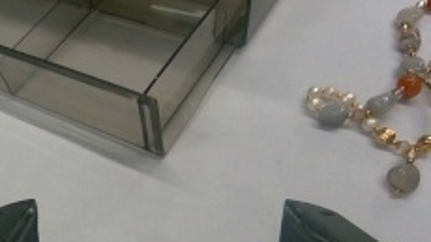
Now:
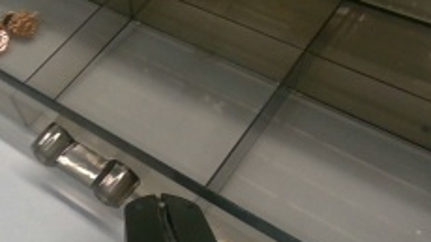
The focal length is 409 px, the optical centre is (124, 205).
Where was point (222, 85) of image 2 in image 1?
[50, 15]
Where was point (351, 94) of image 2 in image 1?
[125, 5]
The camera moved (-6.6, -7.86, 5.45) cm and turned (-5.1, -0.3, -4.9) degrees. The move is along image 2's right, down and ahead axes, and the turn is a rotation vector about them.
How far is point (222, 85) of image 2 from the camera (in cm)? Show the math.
Match in image 1: (50, 15)
Lens distortion: small
Without the rotation = (50, 15) rotated by (5.1, 0.3, 4.9) degrees = (68, -37)
Shift in x = 68 - 222 = -154 px
Pixels from centre = 68 - 124 = -56 px
Depth = (focal length * move right - pixels from centre * move ahead) / shift = (409 * (-6.6) - (-56) * 5.45) / (-154) = (-2699.4 - (-305.2)) / (-154) = -2394.2 / (-154) = 15.5 cm
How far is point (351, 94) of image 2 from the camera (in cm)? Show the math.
Match in image 1: (125, 5)
Lens distortion: small
Without the rotation = (125, 5) rotated by (5.1, 0.3, 4.9) degrees = (147, -41)
Shift in x = 147 - 351 = -204 px
Pixels from centre = 147 - 124 = 23 px
Depth = (focal length * move right - pixels from centre * move ahead) / shift = (409 * (-6.6) - 23 * 5.45) / (-204) = (-2699.4 - 125.35) / (-204) = -2824.75 / (-204) = 13.8 cm
